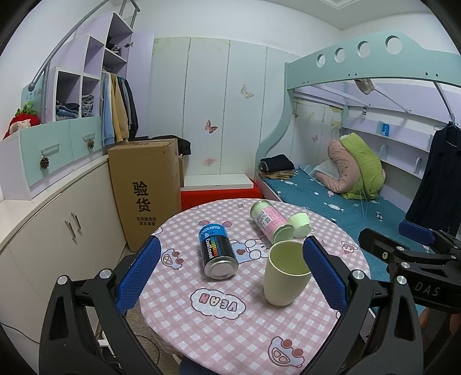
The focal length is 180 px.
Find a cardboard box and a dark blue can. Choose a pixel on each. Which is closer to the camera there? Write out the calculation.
Cardboard box: pixel (147, 190), depth: about 107.9 cm
Dark blue can: pixel (217, 251), depth: about 30.9 cm
Depths: 30.9 < 107.9
Closer: dark blue can
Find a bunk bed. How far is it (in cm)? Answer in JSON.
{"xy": [330, 196], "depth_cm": 139.7}
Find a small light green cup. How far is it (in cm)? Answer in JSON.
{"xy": [299, 224], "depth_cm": 42.9}
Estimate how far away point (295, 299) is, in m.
0.27
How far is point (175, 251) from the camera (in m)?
0.39
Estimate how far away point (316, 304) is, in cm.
25.0
